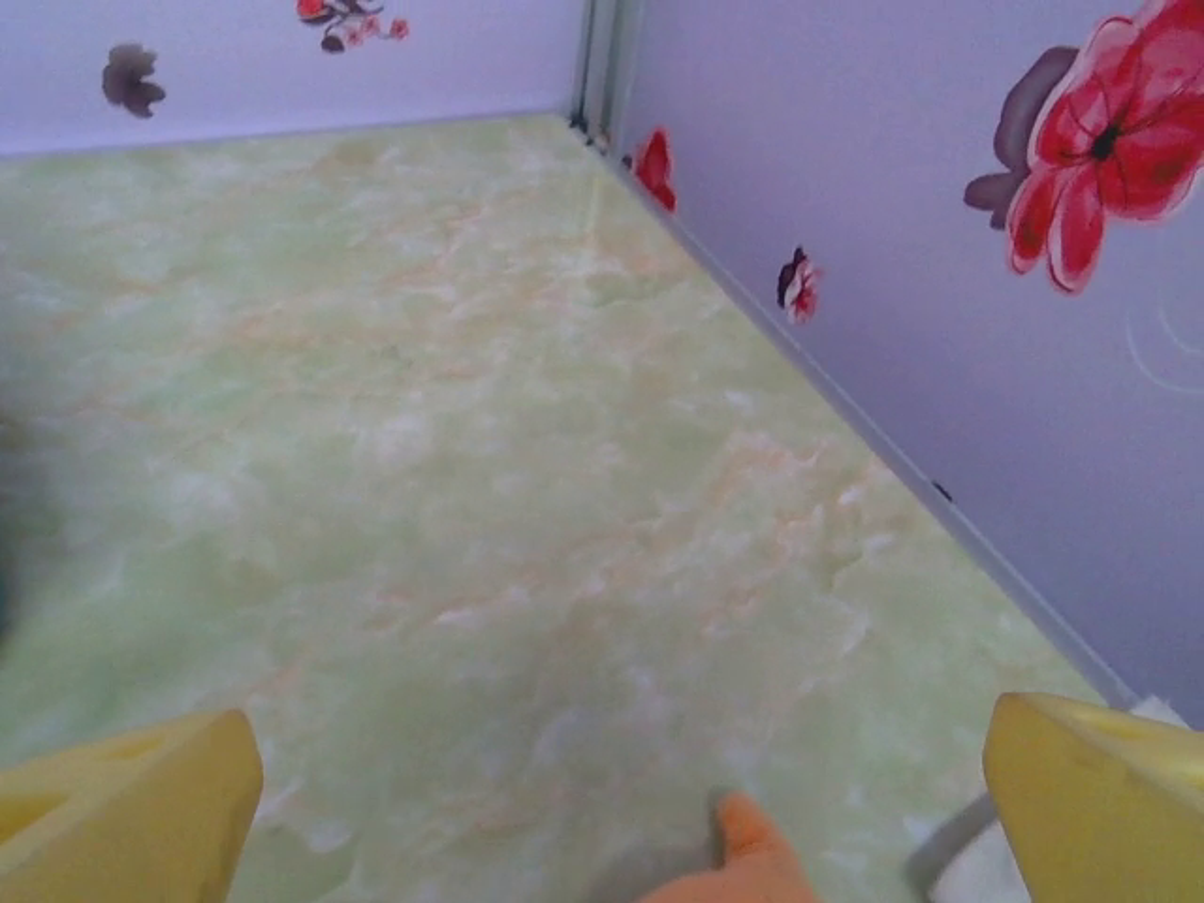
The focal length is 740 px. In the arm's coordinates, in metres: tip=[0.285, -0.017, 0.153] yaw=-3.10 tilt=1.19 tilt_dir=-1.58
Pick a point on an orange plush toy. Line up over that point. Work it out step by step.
Orange plush toy: pixel (762, 870)
Going straight down, the gripper lands: below the picture
Error right in the picture ≈ 0.055 m
Error up in the picture ≈ 0.015 m
Picture right, in the arm's axes = (cos(yaw), sin(yaw)) = (cos(-3.10), sin(-3.10)) = (-0.999, -0.042)
Picture up, in the arm's axes = (-sin(yaw), cos(yaw)) = (0.042, -0.999)
Move = error right × picture right + error up × picture up = 0.055 × (-0.999, -0.042) + 0.015 × (0.042, -0.999) = (-0.054, -0.017) m
New position = tip + move = (0.285, -0.017) + (-0.054, -0.017) = (0.231, -0.034) m
Distance to move = √((-0.054)² + (-0.017)²) = 0.057 m
Already lined up (within 0.02 m)? 0.057 ≥ 0.02, so no
